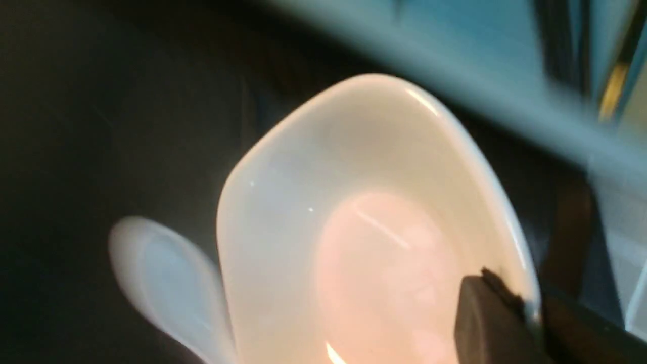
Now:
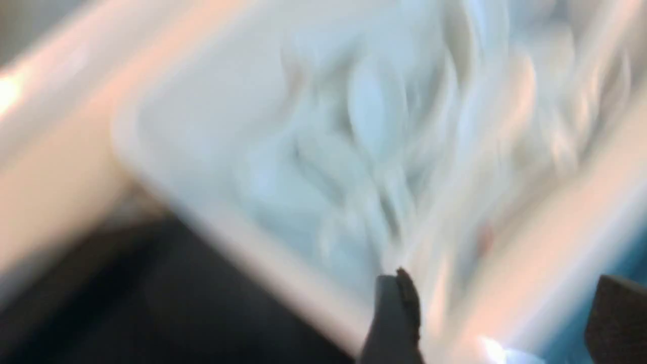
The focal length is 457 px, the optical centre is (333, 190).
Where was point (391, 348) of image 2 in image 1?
on the gripper
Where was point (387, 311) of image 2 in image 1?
on the gripper
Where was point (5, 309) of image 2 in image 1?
out of view
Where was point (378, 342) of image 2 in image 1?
on the gripper
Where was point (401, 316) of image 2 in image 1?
on the gripper
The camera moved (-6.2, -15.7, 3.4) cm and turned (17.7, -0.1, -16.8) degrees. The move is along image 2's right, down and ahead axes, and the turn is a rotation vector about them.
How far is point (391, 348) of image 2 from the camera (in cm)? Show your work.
Same point in image 1: it moves with the camera, so can't triangulate
Depth ≈ 8.3 cm
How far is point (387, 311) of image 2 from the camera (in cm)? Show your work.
Same point in image 1: it moves with the camera, so can't triangulate
Depth ≈ 9.4 cm
